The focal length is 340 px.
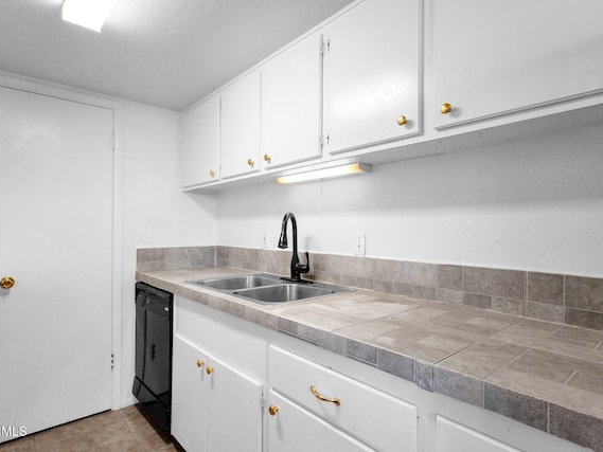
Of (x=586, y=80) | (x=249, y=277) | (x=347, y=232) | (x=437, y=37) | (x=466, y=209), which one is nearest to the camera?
(x=586, y=80)

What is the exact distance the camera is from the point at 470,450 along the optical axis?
0.72 metres

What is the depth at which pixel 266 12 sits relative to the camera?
145 cm

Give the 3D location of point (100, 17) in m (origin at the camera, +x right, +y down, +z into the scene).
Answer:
(-0.87, -0.90, 1.42)

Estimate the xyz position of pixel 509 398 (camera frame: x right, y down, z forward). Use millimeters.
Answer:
(393, 328, 654)

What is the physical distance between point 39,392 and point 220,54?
90.7 inches

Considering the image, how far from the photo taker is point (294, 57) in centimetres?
163

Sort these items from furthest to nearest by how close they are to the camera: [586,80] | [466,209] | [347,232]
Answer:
[347,232]
[466,209]
[586,80]

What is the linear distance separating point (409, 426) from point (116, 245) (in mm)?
2202

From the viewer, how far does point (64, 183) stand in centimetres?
213

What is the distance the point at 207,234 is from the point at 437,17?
2.20m

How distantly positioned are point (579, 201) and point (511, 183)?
0.20 meters

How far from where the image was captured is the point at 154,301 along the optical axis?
2093 mm

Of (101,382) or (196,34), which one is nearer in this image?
(196,34)

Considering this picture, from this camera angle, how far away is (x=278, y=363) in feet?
3.88

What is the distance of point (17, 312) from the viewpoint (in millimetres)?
1964

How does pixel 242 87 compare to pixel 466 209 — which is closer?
pixel 466 209

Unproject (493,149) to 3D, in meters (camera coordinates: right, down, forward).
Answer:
(0.72, -0.29, 1.30)

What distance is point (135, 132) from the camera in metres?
2.44

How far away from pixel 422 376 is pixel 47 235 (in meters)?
2.30

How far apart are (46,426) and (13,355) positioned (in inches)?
19.8

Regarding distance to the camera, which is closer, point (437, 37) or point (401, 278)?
point (437, 37)

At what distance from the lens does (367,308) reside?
4.24 ft
